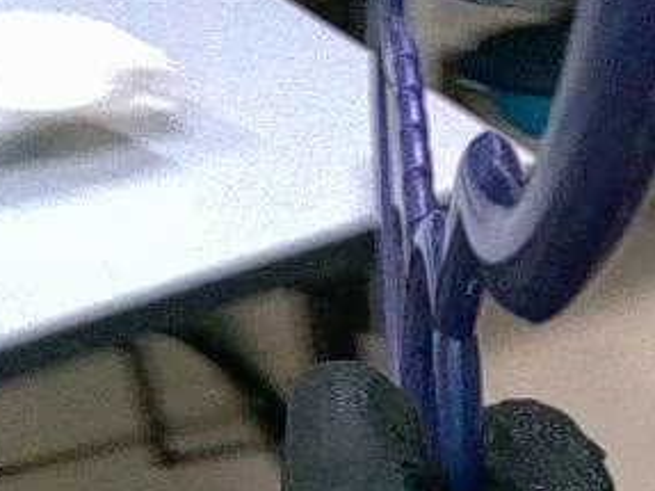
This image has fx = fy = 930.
### In terms of distance to the camera, which is greater: pixel (151, 145) or pixel (199, 298)?
Pixel (151, 145).

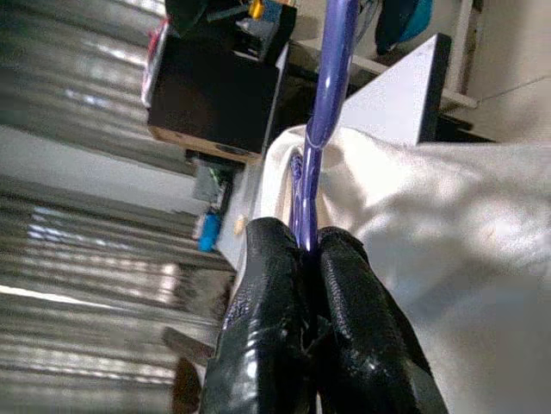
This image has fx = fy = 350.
### In terms of distance to the camera, which is greater: pixel (331, 271) or pixel (225, 31)?
Pixel (225, 31).

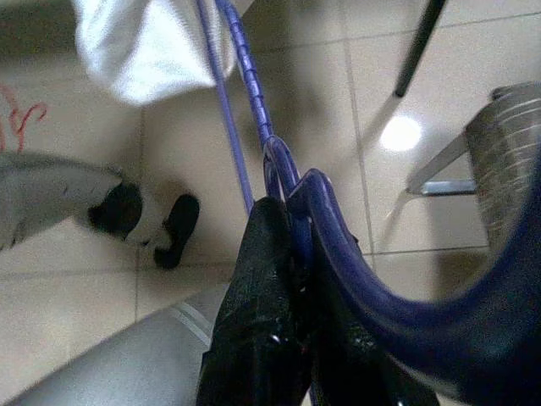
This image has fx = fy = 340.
### In terms of distance to the camera, which is greater: pixel (411, 173) or pixel (279, 253)?
Pixel (411, 173).

